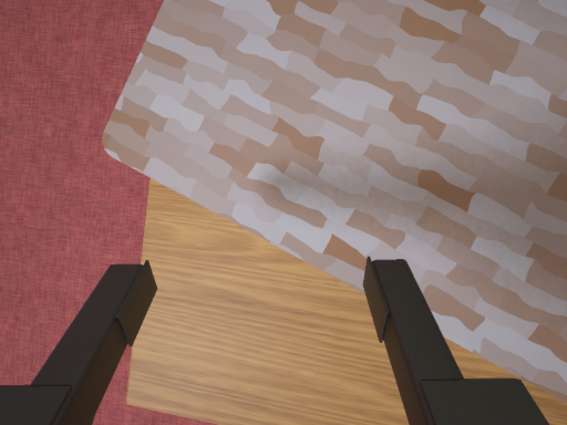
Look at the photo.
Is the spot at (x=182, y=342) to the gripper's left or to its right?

The answer is left.

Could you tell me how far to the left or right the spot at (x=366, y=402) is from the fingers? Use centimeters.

Should be 5.3 centimeters right.

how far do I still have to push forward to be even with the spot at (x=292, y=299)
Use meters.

Approximately 0.039 meters.

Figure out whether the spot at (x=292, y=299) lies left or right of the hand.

Right.

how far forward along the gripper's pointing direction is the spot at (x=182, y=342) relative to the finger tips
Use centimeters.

About 3.2 centimeters along the axis.

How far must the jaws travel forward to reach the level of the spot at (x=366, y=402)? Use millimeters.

6 millimeters forward.

